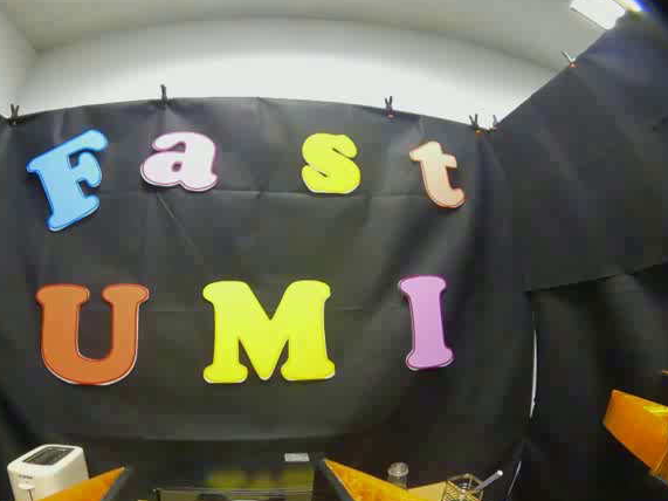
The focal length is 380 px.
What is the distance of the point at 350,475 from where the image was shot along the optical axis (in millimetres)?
120

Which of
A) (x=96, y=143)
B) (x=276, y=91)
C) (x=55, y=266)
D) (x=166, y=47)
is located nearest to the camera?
(x=55, y=266)

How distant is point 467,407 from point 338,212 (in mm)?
734

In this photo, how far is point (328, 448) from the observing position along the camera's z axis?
835 millimetres

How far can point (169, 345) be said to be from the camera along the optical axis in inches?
32.10

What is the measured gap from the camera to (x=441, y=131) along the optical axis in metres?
1.284

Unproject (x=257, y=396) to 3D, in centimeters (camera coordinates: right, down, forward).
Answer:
(-17.4, 40.2, 83.4)

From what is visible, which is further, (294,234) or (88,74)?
(88,74)

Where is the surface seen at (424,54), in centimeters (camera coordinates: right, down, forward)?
(56.9, -120.1, 173.8)

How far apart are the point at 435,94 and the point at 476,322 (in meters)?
1.135

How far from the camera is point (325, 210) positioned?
3.458ft

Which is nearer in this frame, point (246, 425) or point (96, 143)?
point (246, 425)

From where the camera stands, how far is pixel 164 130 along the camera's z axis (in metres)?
1.004

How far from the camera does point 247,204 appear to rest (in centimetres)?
99.5

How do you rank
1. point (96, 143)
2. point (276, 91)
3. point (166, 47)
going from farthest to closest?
1. point (166, 47)
2. point (276, 91)
3. point (96, 143)

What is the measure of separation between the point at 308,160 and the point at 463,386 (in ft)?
2.841

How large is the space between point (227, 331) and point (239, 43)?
1.480 meters

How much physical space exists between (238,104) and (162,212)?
48.7cm

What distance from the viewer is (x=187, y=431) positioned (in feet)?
2.471

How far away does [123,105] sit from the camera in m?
0.996

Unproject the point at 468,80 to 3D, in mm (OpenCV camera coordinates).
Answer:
(753, -996, 1662)

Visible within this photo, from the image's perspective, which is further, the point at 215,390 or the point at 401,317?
the point at 401,317

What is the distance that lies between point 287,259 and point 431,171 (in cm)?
59.3
